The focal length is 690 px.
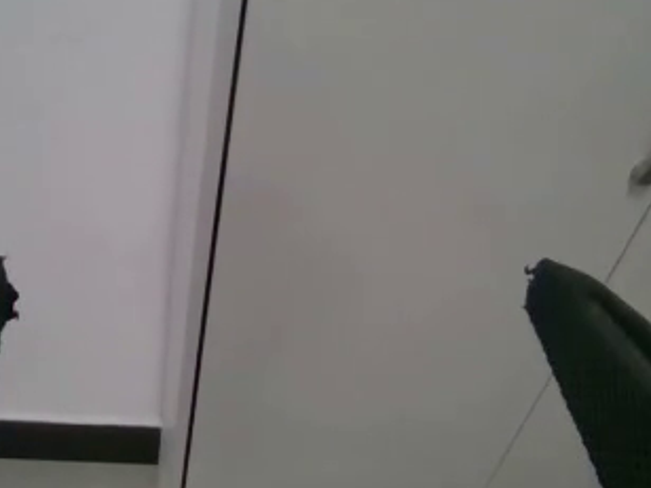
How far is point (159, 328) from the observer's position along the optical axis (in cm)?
80.6

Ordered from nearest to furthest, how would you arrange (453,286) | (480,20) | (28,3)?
(480,20) → (453,286) → (28,3)

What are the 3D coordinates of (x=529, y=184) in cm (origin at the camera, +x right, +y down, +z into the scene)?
(11.9, -3.4, 44.1)

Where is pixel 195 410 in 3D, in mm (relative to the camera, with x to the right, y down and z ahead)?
(-96, 123, 497)

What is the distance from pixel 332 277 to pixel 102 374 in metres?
0.497

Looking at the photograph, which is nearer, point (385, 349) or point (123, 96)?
point (385, 349)

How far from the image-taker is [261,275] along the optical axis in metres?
0.435

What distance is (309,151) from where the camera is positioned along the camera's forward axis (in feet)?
1.293

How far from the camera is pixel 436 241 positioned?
0.451m

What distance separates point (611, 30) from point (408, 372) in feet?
0.831

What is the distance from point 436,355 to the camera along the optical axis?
51.3 centimetres

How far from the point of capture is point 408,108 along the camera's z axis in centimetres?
39.5

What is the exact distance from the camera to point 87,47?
0.626m

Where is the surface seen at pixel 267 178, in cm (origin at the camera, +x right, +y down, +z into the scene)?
(-3.4, -3.7, 39.7)

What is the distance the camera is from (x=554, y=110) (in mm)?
416

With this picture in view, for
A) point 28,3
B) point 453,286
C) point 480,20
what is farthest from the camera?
point 28,3

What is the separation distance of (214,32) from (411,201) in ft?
0.507

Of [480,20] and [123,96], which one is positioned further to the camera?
[123,96]

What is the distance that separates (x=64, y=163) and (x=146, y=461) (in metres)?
0.447

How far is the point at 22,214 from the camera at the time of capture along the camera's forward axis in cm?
69.4

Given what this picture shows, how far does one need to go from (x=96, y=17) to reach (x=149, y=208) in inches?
7.70

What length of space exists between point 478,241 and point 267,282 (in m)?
0.135

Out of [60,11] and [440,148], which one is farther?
[60,11]
